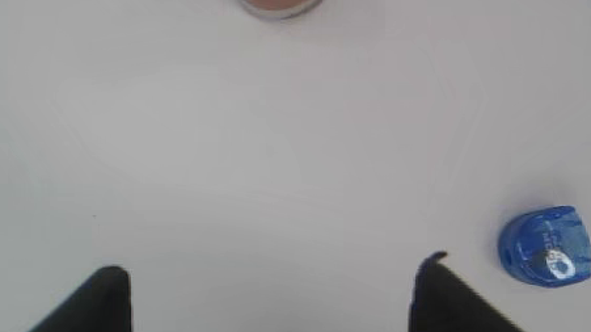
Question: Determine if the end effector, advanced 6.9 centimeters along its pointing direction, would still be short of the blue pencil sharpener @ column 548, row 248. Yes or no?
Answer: Yes

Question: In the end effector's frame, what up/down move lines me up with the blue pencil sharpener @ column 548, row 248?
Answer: 8.5 centimeters down

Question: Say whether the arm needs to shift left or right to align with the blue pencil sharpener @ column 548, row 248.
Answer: Right

